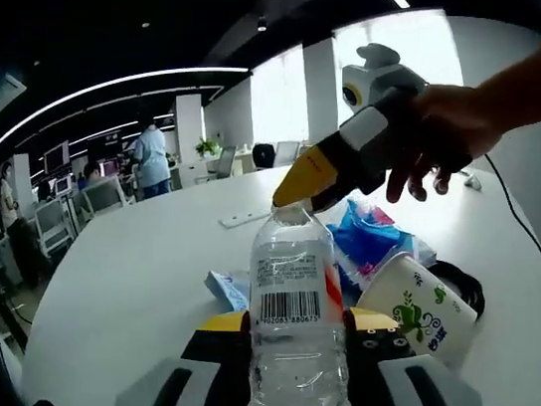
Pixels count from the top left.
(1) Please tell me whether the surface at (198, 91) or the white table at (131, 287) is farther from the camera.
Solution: the surface at (198, 91)
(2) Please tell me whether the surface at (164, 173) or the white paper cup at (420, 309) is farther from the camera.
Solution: the surface at (164, 173)
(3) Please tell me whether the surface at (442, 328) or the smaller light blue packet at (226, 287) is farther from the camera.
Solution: the smaller light blue packet at (226, 287)
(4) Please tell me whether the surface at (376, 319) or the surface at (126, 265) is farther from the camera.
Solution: the surface at (126, 265)
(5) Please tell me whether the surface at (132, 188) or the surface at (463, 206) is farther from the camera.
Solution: the surface at (132, 188)
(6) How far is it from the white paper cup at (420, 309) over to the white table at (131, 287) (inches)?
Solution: roughly 13.0 in
